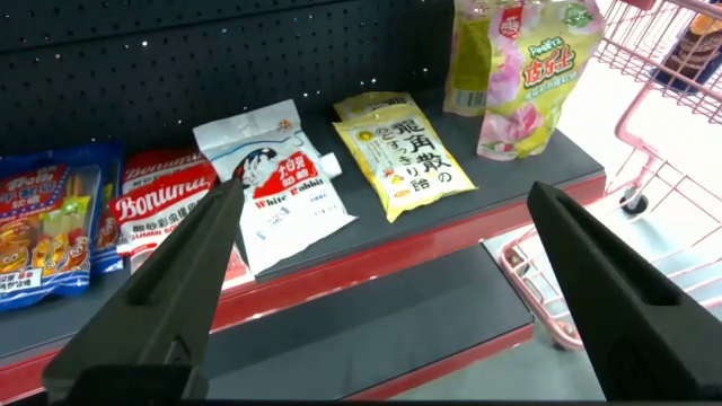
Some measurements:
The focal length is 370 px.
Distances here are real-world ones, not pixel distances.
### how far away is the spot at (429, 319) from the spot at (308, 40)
Roughly 58.0 centimeters.

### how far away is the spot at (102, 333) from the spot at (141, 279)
Roughly 1.5 centimeters.

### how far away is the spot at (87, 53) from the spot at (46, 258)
Roughly 24.5 centimeters.

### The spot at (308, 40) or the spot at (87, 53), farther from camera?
The spot at (308, 40), it's more distant.

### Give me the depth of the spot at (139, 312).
I'd say 7.5 centimeters.

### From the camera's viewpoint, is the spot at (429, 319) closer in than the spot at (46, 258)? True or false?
false

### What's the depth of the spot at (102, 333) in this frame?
Looks like 7.0 centimeters.

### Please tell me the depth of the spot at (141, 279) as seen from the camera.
Roughly 8.3 centimeters from the viewpoint.

